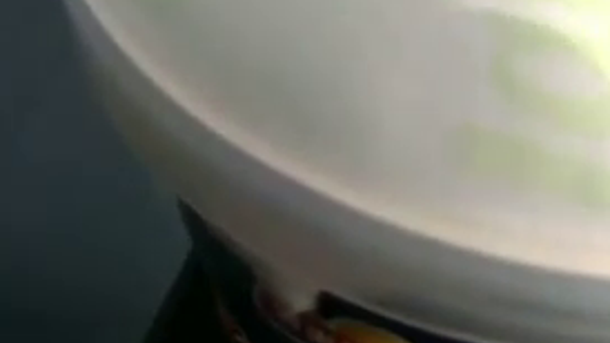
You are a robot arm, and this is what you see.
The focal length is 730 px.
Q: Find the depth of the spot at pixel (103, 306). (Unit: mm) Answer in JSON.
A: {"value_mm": 245}
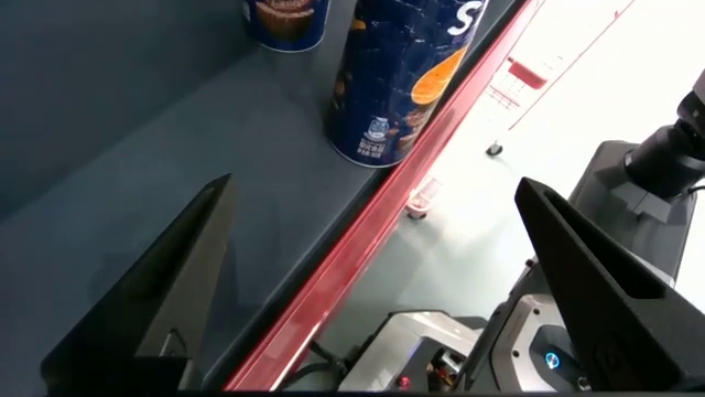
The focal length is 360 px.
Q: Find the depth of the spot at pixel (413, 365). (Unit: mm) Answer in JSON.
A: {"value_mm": 893}
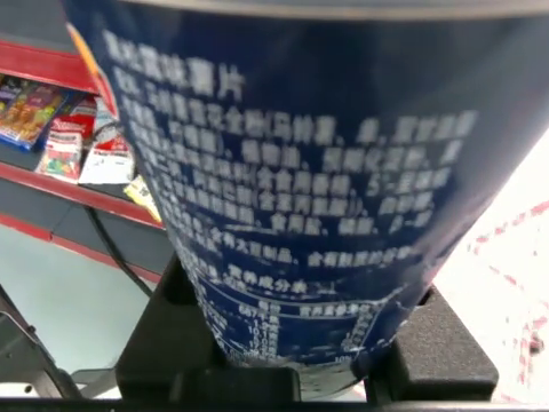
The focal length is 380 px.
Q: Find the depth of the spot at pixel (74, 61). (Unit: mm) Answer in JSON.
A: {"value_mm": 414}
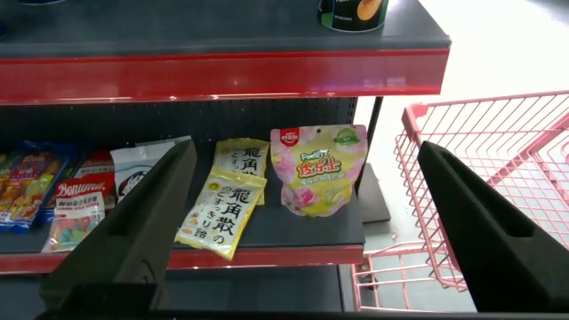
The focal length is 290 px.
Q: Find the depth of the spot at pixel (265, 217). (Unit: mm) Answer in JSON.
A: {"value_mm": 611}
